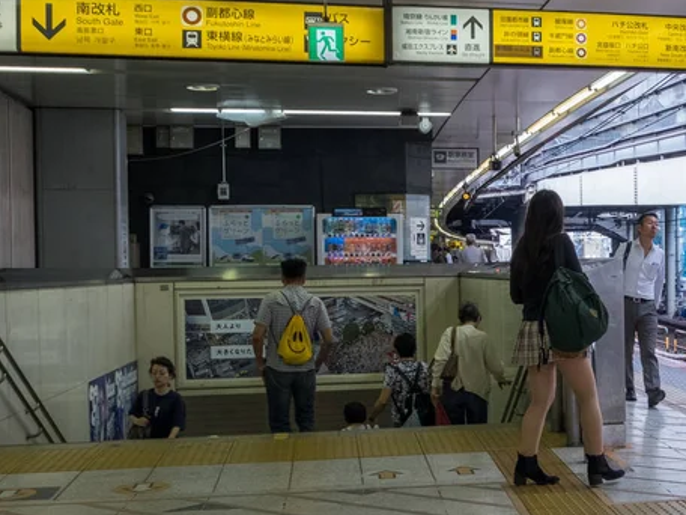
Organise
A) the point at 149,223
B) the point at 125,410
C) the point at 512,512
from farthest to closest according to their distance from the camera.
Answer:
the point at 149,223 → the point at 125,410 → the point at 512,512

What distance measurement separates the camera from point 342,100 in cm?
841

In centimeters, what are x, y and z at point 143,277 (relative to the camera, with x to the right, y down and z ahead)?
(-210, 21, 760)

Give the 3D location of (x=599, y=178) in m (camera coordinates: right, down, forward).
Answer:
(8.31, -2.56, 22.46)

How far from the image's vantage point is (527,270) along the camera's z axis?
3.38 meters

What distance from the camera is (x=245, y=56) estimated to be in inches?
191

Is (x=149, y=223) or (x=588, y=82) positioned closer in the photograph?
(x=588, y=82)

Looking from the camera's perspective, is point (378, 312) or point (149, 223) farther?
point (149, 223)

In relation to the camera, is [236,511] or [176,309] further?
[176,309]

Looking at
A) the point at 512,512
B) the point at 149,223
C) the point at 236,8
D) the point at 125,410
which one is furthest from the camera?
the point at 149,223

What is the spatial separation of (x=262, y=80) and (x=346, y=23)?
255cm

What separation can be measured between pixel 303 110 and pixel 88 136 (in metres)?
2.62

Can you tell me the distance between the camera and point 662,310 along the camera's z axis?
3042cm

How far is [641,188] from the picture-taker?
19.8 m

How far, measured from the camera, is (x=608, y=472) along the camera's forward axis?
331 centimetres

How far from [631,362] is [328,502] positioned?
12.0ft

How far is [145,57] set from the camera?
4822mm

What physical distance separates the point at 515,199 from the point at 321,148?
26.0m

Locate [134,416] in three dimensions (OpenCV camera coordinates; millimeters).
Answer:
(-1578, 1206, 5479)

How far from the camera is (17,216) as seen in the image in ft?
26.4

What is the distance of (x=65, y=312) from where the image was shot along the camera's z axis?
224 inches

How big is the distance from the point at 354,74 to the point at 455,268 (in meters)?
2.42

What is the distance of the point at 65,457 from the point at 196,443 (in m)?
0.73
